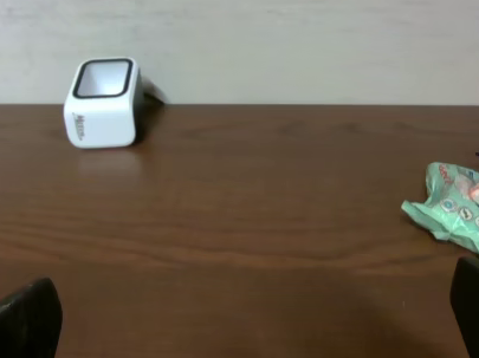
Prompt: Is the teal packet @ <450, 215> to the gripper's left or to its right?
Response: Looks like right.

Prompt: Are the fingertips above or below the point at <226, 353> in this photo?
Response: In the photo, the fingertips are above the point at <226, 353>.

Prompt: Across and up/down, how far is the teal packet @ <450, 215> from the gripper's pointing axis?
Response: Move 17.7 cm right and 10.9 cm down.

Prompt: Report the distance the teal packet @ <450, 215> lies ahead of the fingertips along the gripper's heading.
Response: 21.2 cm forward.

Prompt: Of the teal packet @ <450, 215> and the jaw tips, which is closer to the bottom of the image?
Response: The jaw tips are closer to the bottom edge than the teal packet @ <450, 215>.

